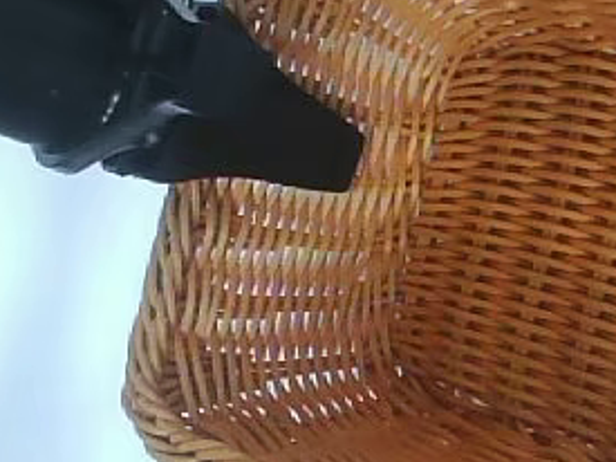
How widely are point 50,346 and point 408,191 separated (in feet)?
0.739

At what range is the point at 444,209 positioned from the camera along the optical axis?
372mm

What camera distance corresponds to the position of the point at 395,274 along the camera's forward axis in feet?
1.248

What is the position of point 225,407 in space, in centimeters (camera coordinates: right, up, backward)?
(-2.4, -5.2, -34.3)

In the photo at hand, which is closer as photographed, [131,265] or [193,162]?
[193,162]

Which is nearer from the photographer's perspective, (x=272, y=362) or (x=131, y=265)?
(x=272, y=362)

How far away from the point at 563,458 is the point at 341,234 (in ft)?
0.337

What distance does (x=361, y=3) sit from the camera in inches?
13.75

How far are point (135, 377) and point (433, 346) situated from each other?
3.70 inches

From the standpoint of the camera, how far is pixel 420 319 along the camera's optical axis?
1.228 ft

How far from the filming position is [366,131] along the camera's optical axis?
0.364 meters

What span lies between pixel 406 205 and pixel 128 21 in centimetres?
12.2

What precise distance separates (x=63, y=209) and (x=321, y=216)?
213 millimetres

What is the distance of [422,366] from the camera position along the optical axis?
370 millimetres

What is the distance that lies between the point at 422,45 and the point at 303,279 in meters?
0.084

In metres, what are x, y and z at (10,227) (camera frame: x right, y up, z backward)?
(-0.140, 0.001, -0.577)

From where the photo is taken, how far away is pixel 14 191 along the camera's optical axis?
57.9 cm

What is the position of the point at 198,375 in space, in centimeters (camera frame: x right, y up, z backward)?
(-3.2, -4.2, -34.0)

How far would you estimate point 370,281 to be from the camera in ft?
1.235

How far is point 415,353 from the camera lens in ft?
1.221

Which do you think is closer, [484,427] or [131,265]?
[484,427]
